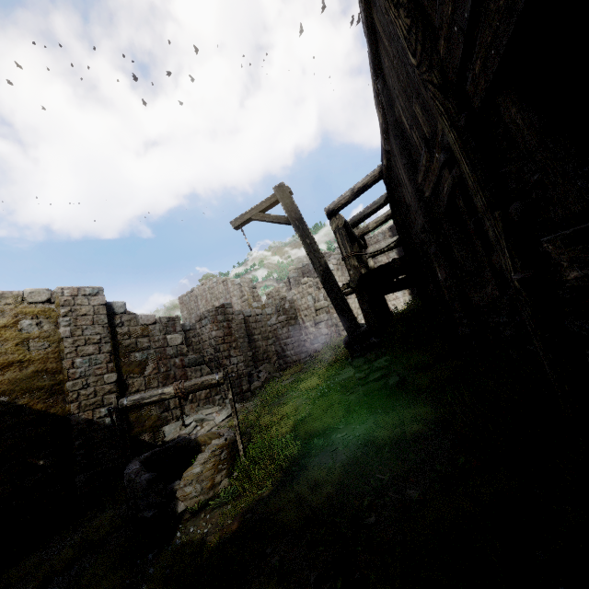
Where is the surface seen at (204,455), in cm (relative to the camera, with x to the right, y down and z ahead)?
(-151, 270, 496)

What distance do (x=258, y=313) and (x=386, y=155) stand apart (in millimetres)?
16544

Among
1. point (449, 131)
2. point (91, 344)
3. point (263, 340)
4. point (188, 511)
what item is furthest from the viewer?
point (263, 340)

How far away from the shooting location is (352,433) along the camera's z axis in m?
4.05

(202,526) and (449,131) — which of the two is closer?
(449,131)

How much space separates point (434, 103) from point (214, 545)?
5047mm

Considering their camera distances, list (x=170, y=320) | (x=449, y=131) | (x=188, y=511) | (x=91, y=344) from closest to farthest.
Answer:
(x=449, y=131)
(x=188, y=511)
(x=91, y=344)
(x=170, y=320)

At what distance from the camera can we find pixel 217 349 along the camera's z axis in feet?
42.5

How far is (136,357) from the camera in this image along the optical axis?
35.1 ft

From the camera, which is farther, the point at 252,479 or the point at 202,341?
the point at 202,341

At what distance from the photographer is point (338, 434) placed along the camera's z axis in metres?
4.61

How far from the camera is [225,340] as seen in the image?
44.0 ft

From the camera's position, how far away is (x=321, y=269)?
19.6ft

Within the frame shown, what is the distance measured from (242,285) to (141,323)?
664 inches

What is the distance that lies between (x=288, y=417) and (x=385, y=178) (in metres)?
7.58

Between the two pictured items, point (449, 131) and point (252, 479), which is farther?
point (252, 479)

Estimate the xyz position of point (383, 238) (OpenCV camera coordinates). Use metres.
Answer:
(7.33, -4.59, 24.30)

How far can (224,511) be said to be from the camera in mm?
4004

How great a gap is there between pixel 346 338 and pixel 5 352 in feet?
31.3

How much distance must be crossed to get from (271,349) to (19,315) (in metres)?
15.5

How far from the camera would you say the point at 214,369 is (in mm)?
13078

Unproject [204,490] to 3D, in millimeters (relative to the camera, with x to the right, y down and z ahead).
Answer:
(-1458, 3178, 4785)

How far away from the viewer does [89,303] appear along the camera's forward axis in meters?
9.89
